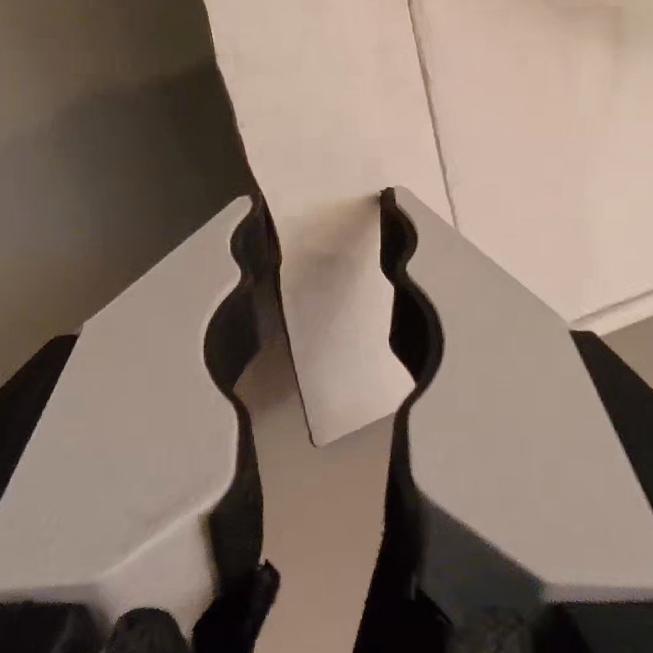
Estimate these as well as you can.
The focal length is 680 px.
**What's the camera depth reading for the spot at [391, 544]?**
about 230 mm

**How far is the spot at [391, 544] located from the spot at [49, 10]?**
about 189 mm

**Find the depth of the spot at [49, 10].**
about 167 mm

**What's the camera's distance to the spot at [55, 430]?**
about 80 mm

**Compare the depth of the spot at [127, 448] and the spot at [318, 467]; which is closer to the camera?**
the spot at [127, 448]

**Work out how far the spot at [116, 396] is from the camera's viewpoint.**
about 84 mm

